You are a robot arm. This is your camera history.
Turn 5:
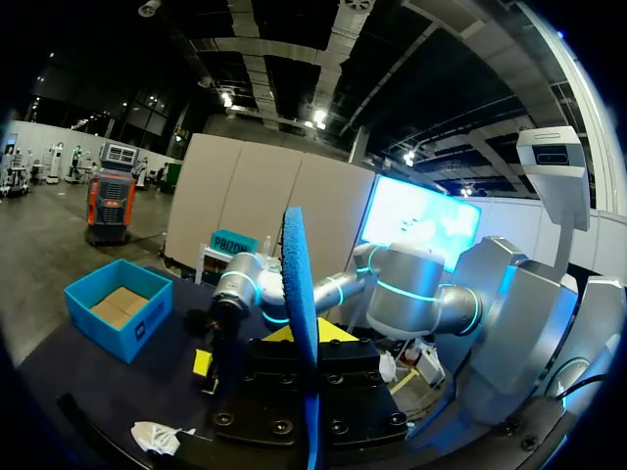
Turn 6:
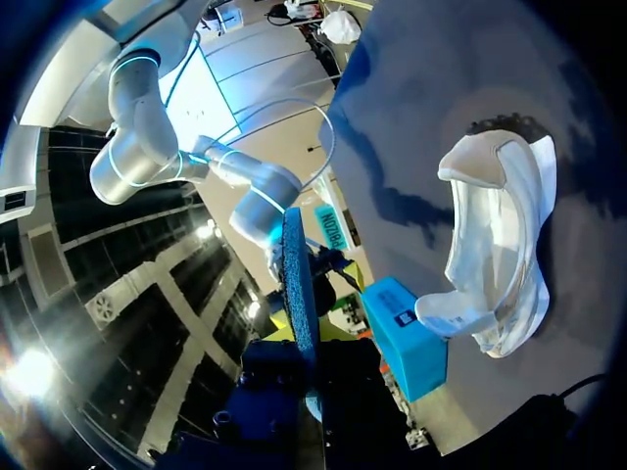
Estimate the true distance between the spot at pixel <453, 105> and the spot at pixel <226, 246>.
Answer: ~773 cm
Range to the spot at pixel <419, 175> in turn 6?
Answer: ~32 cm
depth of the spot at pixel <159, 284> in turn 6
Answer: ~392 cm
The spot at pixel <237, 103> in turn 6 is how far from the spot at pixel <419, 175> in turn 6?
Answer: ~216 cm
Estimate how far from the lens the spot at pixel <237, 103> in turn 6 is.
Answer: ~173 cm
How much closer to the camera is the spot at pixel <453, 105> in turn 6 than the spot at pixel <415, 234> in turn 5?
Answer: 155 cm
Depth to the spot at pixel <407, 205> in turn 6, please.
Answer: ~42 cm
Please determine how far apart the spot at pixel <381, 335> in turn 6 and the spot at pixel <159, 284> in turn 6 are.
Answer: ~510 cm
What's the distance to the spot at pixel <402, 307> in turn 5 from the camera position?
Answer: ~33 cm
